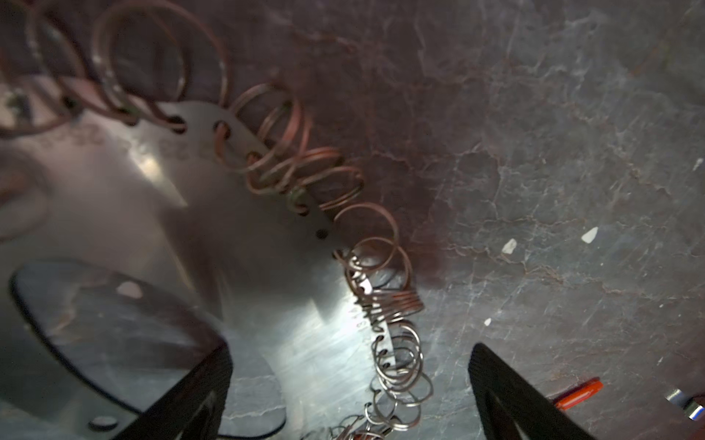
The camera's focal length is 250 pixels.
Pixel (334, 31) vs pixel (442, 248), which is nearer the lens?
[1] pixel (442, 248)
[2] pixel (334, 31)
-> [2]
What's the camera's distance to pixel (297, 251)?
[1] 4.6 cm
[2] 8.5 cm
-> [2]
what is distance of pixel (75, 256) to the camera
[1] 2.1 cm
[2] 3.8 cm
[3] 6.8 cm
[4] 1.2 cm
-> [3]
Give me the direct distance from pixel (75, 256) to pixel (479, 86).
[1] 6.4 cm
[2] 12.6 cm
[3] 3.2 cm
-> [2]
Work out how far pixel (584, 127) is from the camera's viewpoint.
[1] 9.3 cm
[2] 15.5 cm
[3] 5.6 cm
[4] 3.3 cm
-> [1]
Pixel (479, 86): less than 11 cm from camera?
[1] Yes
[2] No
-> [1]
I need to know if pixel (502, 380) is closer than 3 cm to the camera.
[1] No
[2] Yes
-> [1]
